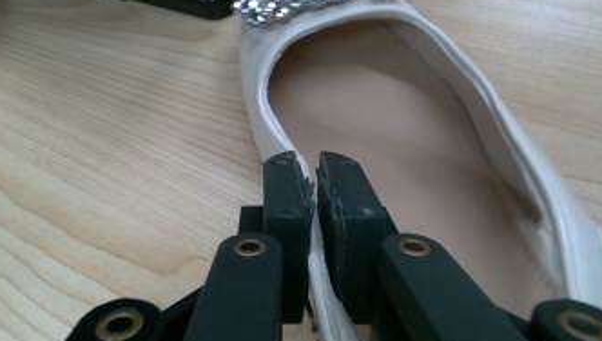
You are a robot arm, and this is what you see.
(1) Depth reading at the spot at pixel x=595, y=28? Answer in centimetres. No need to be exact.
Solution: The depth is 16 cm.
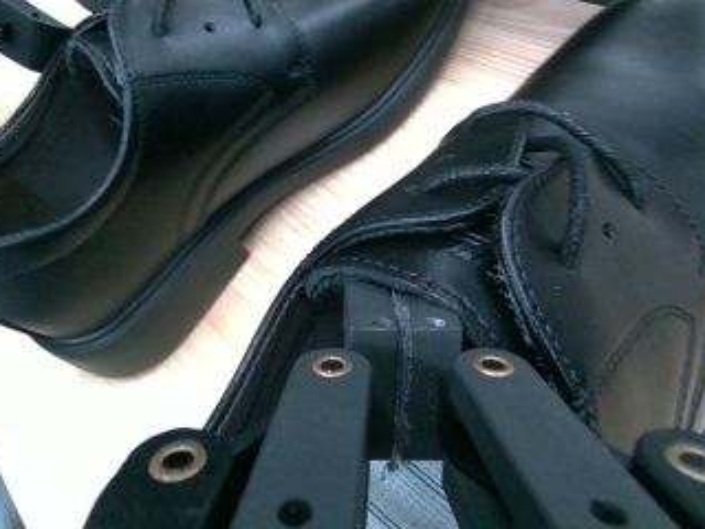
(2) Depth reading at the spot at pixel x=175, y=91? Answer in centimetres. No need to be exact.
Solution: The depth is 16 cm.
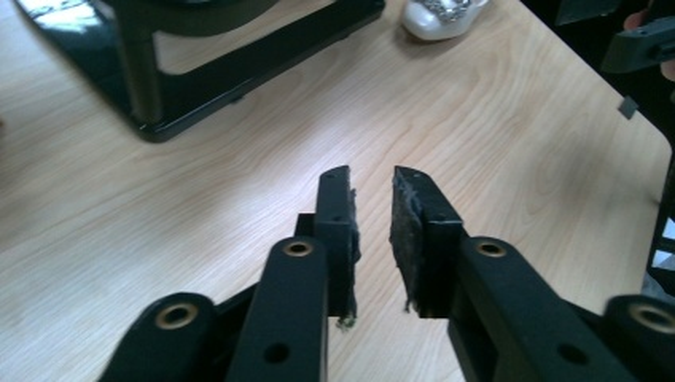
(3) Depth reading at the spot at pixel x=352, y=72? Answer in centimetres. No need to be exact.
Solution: The depth is 30 cm.
